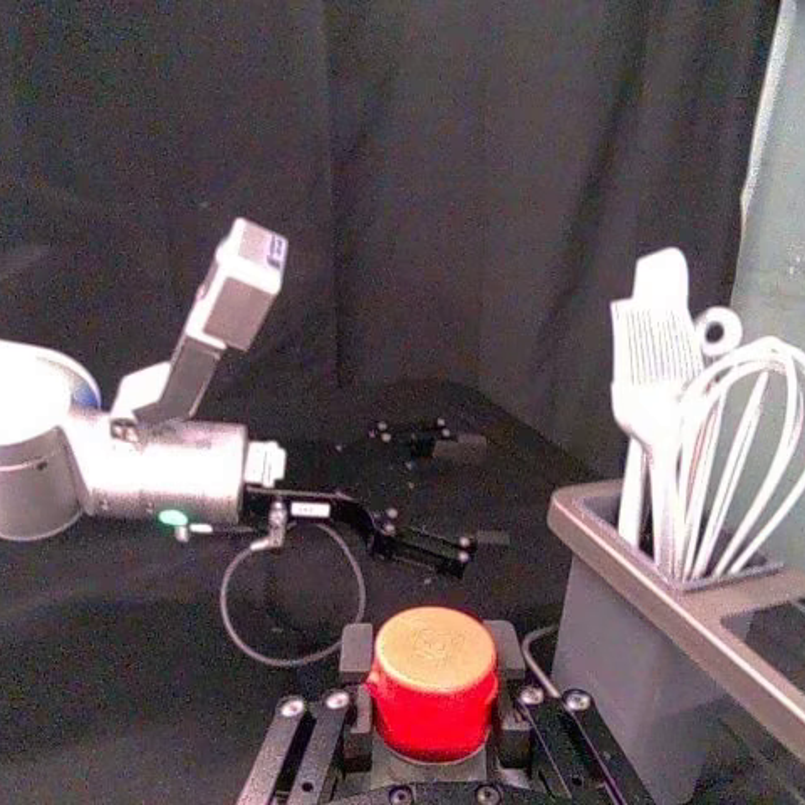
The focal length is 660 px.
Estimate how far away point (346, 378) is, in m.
0.85
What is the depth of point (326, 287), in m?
0.78
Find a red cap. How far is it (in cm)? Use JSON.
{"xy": [435, 683], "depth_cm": 11.4}
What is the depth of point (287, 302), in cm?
78.0
